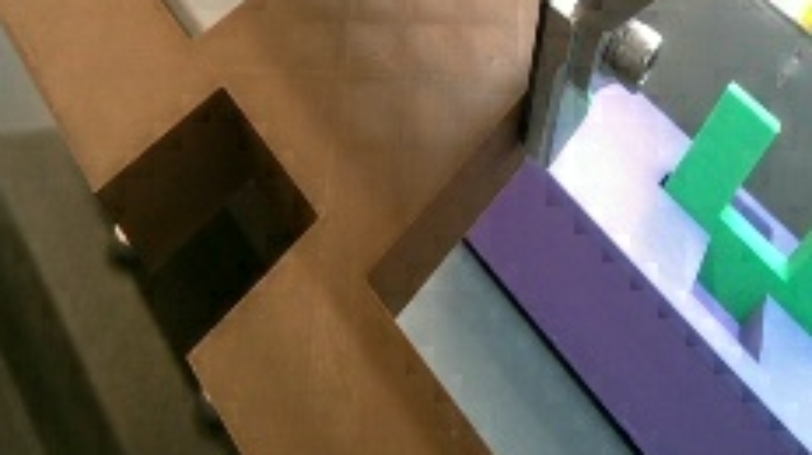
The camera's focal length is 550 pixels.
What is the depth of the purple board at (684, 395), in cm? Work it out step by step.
True size ≈ 4.8 cm
Edges: (634, 442), (722, 362)
Size in the image = √((722 − 634)² + (442 − 362)²) = 119 px
Distance = focal length × true size / size in the image = 550 × 4.8 / 119 = 22.2 cm
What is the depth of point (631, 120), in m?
0.375
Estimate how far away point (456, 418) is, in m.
0.093
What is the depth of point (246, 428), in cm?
9.1
